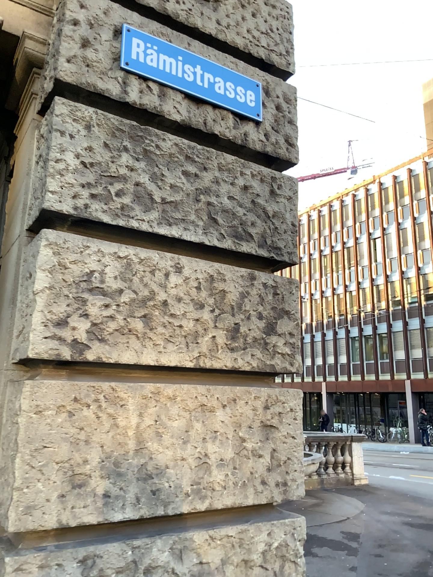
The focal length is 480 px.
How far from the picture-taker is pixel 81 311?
163cm

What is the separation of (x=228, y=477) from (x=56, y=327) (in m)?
0.86

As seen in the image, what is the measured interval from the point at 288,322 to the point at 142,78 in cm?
119

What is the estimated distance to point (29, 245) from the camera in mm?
1830

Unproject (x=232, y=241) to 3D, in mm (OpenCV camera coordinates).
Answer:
(71, -176, 2039)

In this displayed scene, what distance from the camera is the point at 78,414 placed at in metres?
1.57

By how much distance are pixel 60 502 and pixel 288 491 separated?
0.92 meters

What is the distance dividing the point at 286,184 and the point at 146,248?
2.65 ft

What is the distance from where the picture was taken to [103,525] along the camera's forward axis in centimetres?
163

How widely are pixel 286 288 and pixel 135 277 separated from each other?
714mm

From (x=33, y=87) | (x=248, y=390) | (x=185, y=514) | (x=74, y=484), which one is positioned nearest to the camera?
(x=74, y=484)

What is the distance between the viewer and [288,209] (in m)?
2.24

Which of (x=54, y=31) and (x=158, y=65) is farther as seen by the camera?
(x=158, y=65)

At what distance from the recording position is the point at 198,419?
70.8 inches

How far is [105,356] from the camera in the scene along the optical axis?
5.43 feet

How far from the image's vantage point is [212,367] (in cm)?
188

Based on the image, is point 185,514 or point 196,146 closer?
point 185,514

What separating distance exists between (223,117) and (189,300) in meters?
0.86

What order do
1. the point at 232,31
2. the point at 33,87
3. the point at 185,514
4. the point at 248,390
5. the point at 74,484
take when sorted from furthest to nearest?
the point at 232,31 → the point at 33,87 → the point at 248,390 → the point at 185,514 → the point at 74,484

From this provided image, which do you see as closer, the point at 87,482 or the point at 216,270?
the point at 87,482

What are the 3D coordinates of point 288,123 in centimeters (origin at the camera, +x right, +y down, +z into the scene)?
(35, -77, 232)

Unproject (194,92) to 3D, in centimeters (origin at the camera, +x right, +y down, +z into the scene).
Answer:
(-9, -82, 207)

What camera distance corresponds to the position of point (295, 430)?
6.59 ft
